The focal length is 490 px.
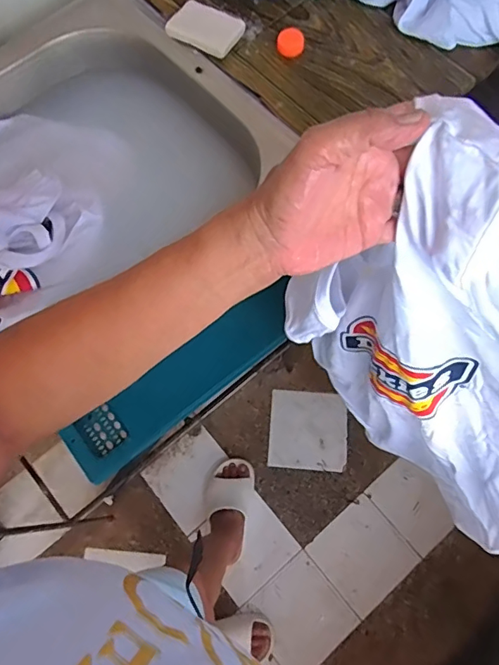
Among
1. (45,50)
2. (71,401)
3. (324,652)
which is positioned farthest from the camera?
(324,652)

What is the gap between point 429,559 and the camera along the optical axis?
1.141 metres

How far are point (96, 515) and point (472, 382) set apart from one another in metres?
0.983

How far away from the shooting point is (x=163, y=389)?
38.94 inches

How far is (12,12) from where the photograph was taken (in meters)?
0.659

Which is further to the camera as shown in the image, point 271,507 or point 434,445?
point 271,507

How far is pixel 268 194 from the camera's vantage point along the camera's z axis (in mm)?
271

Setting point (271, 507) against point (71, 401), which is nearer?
point (71, 401)

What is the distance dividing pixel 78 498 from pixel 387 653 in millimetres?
814

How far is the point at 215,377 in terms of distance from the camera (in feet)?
3.234

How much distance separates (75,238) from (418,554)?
103.9cm

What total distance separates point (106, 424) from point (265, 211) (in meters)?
0.830

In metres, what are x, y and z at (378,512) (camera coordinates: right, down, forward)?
(0.311, 0.435, 1.177)

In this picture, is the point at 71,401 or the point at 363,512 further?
the point at 363,512

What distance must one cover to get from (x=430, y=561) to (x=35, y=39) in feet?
4.101

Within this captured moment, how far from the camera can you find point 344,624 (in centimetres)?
110.3

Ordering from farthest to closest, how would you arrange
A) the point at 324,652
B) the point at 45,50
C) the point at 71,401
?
the point at 324,652, the point at 45,50, the point at 71,401

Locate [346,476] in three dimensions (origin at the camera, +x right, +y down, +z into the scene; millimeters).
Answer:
(239, 354, 1198)

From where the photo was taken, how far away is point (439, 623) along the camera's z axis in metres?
1.099

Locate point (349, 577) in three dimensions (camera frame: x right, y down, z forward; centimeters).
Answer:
(23.4, 57.1, 113.7)

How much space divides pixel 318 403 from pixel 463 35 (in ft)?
2.927

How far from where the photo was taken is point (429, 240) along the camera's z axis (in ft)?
1.008

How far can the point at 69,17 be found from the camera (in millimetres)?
605
